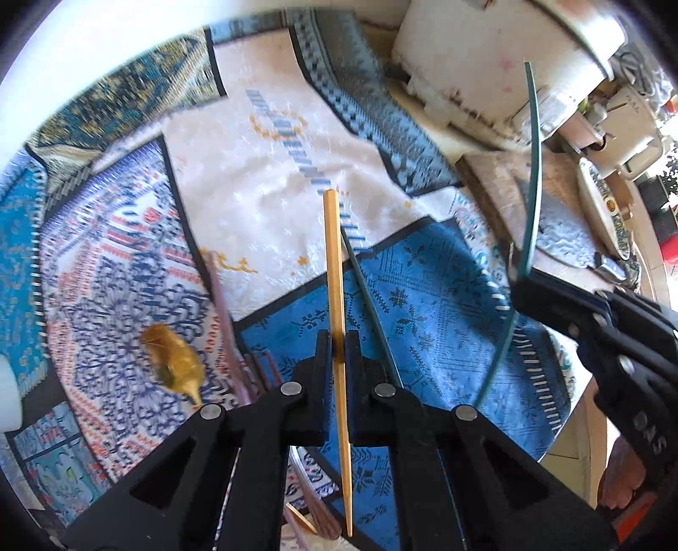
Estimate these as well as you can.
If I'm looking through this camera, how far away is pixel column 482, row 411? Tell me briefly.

Looks like 16.6 cm.

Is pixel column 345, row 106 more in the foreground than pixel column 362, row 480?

no

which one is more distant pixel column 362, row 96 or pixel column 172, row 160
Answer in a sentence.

I think pixel column 362, row 96.

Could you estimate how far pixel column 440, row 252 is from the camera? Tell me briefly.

About 18.7 cm.

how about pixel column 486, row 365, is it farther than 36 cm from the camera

no

